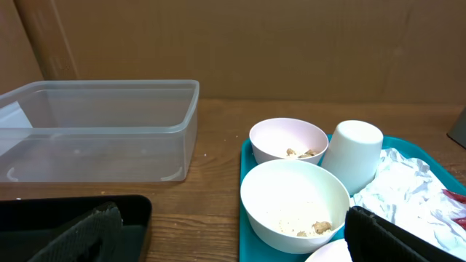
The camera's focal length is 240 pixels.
The horizontal offset in the image from the tool tip to the cup near (x=352, y=159) is 6.0 in to the right.
The approach depth from the fingertips to the bowl near (x=285, y=182) is about 6.8 in.
The white napkin near (x=403, y=196) lies at roughly 10.9 in from the camera.
